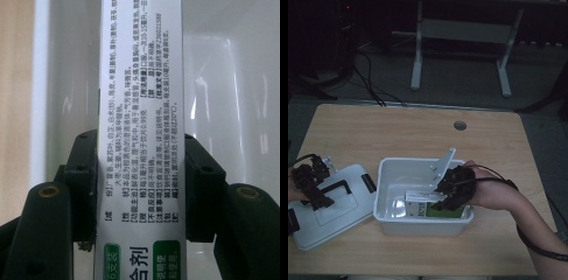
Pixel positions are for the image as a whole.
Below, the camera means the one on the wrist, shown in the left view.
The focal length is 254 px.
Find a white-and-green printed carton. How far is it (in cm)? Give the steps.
Location: (141, 117)
Opposite edges: (97, 140), (183, 140)
Size in the image = 183 − 97 = 86 px
Physical size ≈ 2.9 cm
Distance = focal length × physical size ÷ size in the image = 254 × 2.9 ÷ 86 = 8.6 cm
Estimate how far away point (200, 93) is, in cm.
25.3
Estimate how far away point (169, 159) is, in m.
0.08
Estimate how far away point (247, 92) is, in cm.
25.2
